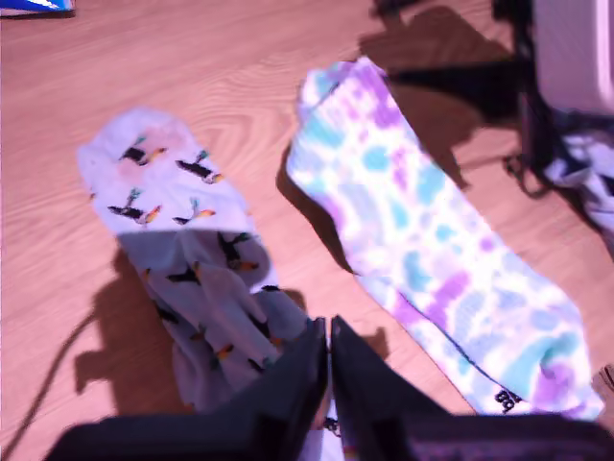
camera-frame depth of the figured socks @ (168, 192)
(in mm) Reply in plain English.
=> Depth: 264 mm.
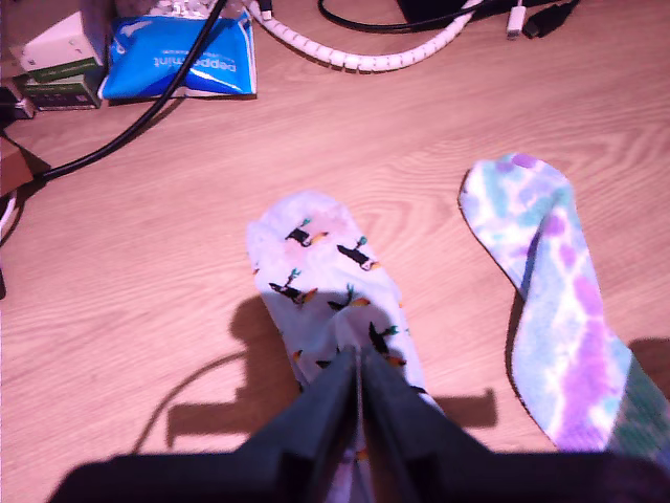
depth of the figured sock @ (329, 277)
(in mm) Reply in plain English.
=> Depth: 287 mm.
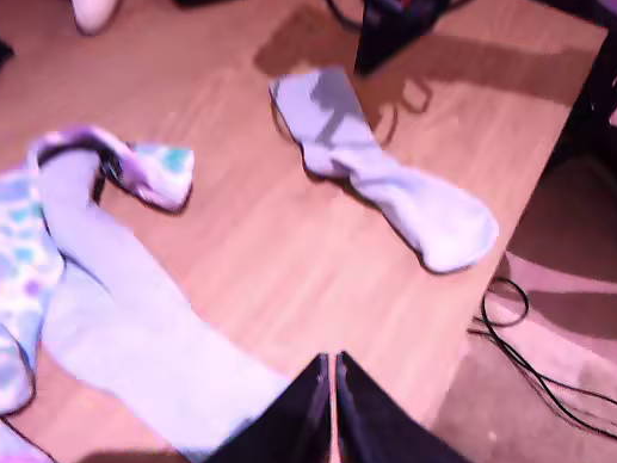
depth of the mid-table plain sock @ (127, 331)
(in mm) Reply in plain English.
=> Depth: 328 mm.
